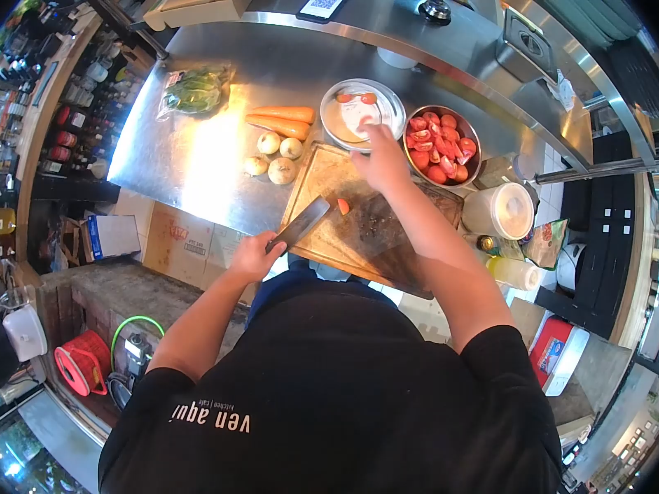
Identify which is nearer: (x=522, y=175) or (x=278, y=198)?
(x=522, y=175)

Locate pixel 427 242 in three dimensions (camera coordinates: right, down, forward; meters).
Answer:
(0.162, -0.007, 0.397)

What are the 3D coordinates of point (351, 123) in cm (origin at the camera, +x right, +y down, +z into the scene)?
(6.1, -33.5, 62.8)

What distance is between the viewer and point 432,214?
0.403 meters

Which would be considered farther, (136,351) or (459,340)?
(136,351)

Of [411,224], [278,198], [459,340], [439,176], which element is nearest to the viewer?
[459,340]

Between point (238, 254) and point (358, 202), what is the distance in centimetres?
32.2

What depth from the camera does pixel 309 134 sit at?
0.651m

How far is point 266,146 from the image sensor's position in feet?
1.998

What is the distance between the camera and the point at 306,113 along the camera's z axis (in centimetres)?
61.4

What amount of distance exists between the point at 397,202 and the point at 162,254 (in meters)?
1.530

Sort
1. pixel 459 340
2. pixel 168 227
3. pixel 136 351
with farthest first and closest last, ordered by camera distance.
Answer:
1. pixel 168 227
2. pixel 136 351
3. pixel 459 340

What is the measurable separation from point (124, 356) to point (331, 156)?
3.950 ft

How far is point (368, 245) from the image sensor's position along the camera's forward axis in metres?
0.645

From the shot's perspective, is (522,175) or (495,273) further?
(495,273)

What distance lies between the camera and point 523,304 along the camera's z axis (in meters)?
1.600

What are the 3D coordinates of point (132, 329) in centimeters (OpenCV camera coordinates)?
(-81.8, 34.5, 78.0)

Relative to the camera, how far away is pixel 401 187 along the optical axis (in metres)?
0.437

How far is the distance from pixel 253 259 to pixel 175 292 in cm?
102.2

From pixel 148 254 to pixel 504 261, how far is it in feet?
6.171

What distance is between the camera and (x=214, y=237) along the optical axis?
55.63 inches

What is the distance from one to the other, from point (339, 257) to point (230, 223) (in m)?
0.318

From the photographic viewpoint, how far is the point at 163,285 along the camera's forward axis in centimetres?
126.4
